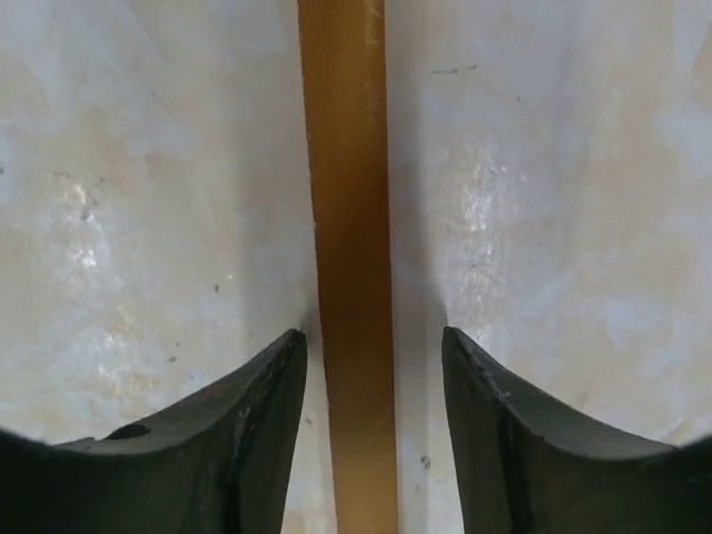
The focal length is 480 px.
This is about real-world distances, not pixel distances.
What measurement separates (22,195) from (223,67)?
0.222 ft

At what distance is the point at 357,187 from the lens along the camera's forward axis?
13.7cm

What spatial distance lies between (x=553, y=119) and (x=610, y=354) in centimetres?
8.1

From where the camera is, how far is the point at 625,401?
162 millimetres

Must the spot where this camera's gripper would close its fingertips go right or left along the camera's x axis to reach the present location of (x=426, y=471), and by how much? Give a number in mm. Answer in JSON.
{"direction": "right", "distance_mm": 20}

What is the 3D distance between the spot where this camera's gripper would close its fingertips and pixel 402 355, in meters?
0.014

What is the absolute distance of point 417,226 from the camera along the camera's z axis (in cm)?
14.3

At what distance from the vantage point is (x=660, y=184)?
139mm

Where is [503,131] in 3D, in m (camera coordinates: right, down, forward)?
(0.042, -0.039, 0.135)

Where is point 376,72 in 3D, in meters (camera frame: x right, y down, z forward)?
(0.006, -0.052, 0.130)

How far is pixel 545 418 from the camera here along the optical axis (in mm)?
78

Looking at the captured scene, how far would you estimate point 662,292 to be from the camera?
14.9 cm

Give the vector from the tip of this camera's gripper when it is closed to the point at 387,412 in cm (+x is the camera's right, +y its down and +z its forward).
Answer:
(0.5, 2.6, 0.9)

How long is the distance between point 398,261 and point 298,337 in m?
0.038

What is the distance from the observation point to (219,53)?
0.423 feet

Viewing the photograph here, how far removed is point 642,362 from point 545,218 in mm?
64

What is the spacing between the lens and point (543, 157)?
13.7 centimetres

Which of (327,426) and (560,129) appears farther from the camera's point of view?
(327,426)

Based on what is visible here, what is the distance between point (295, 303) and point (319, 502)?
0.077m

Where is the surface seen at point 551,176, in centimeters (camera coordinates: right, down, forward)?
(5.8, -2.7, 13.8)

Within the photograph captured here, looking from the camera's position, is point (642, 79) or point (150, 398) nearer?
point (642, 79)

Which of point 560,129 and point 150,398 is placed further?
point 150,398

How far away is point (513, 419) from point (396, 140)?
0.085 metres

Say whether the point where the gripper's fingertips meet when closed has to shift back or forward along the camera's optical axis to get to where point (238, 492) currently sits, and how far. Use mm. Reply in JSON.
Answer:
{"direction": "back", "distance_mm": 71}

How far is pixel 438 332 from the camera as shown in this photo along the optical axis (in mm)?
153
